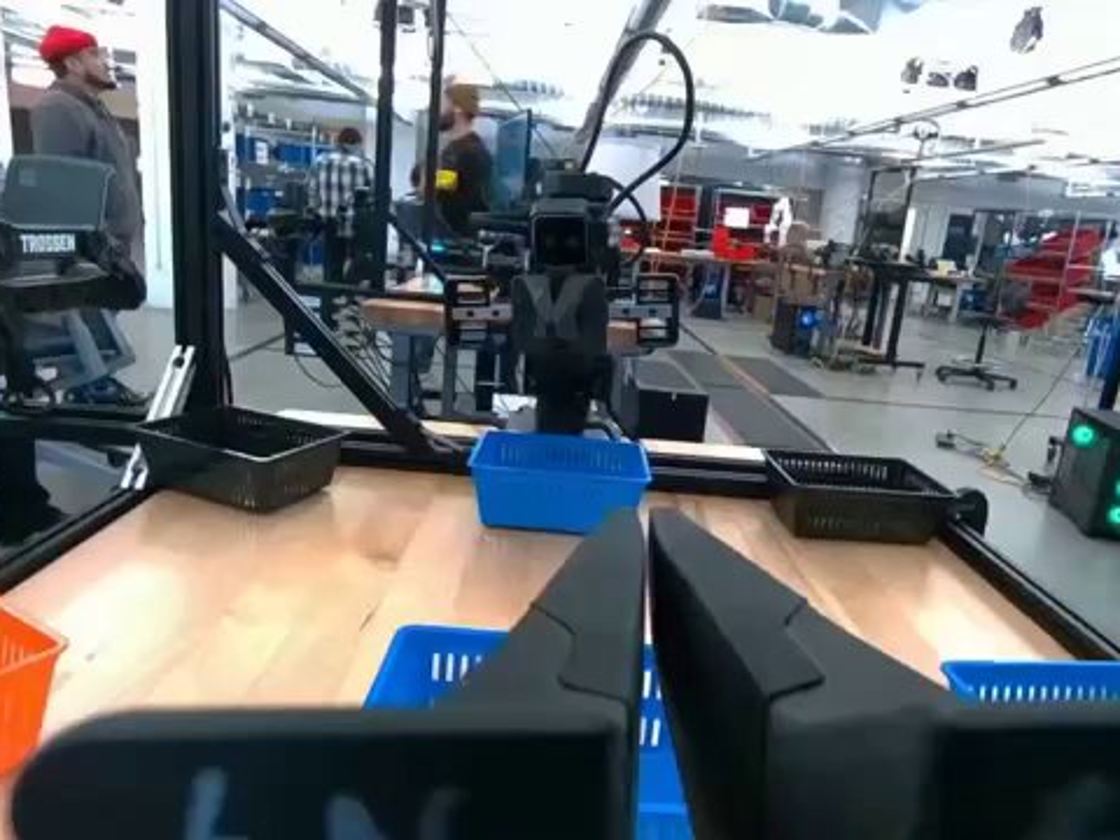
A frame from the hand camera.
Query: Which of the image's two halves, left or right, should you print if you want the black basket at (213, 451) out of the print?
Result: Right
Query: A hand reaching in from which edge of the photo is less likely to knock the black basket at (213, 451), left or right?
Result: Right
